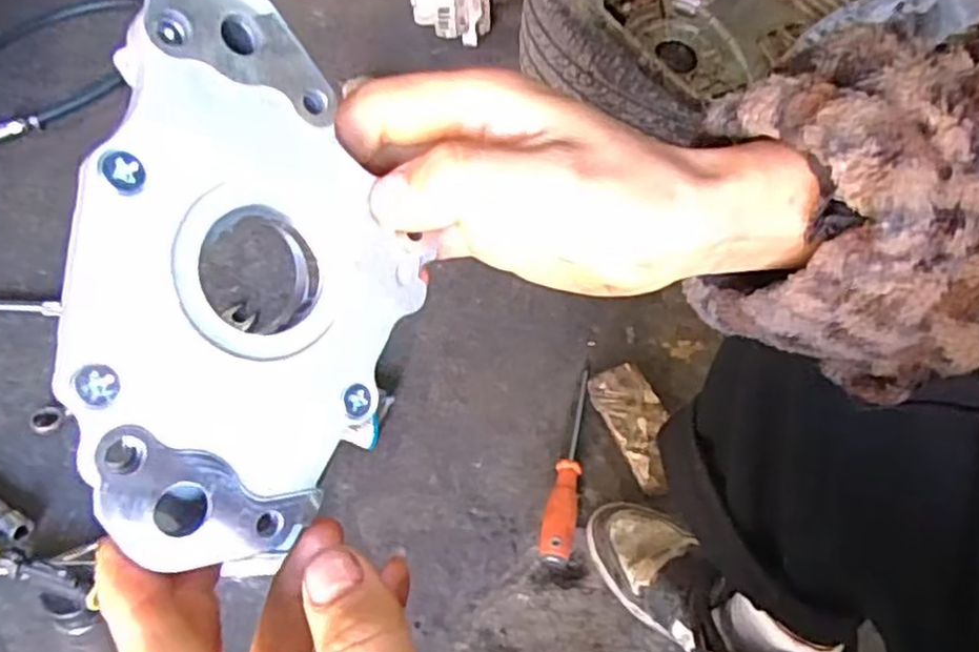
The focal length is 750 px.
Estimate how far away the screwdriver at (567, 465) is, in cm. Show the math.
Edge pixels: (582, 371), (553, 569)
Real span across the line of sight ≈ 22.0 cm
Apparent span = sqrt((582 - 553)^2 + (569 - 371)^2) = 200 px
Distance from the camera = focal length * real span / apparent span = 750 * 22.0 / 200 = 82.5 cm
